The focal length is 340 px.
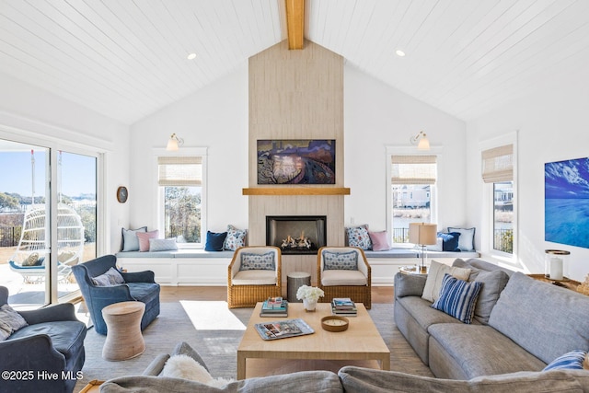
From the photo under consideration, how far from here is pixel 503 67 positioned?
12.8ft

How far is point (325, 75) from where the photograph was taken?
561 centimetres

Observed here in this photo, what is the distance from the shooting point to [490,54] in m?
3.79

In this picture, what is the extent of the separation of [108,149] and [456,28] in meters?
5.09

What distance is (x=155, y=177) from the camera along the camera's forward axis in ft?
20.2

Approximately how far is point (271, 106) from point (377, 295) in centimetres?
343

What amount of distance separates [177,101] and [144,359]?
177 inches

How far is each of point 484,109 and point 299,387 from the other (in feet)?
17.6

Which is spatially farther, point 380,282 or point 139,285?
point 380,282

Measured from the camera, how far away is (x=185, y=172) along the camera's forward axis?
6227 millimetres

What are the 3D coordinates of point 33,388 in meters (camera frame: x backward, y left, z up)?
(-2.12, 1.63, -1.20)

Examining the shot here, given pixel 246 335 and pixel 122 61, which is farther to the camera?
pixel 122 61

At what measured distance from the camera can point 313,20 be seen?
491 centimetres

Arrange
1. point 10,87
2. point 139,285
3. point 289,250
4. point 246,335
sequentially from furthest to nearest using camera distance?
point 289,250 → point 139,285 → point 10,87 → point 246,335

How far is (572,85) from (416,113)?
8.94 ft

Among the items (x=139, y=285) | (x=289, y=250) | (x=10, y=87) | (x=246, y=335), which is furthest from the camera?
(x=289, y=250)

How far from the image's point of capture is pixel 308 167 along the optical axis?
219 inches

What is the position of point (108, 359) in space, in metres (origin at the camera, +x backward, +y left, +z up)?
(-3.06, 1.68, -1.47)

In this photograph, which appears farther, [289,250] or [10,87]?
[289,250]

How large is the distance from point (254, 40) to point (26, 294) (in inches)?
176

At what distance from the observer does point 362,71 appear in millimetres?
6055

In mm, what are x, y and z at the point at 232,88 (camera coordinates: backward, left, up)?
(-6133, 1120, 1941)

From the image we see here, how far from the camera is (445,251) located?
5.67 m
